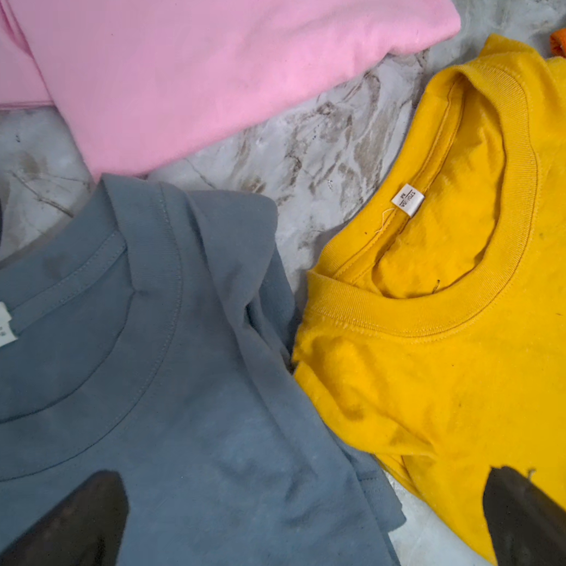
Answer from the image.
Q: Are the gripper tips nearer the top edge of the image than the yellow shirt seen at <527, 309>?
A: No
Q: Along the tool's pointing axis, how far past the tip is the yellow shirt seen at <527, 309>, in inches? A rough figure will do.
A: Around 5 in
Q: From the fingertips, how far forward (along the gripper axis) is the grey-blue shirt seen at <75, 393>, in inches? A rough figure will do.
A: Around 3 in
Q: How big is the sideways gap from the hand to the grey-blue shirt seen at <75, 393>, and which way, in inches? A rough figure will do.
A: 4 in left
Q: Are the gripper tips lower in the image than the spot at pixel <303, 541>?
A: No
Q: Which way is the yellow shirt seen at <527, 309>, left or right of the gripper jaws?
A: Right
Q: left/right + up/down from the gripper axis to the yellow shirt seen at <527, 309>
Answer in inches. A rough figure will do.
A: 5 in right, 1 in down
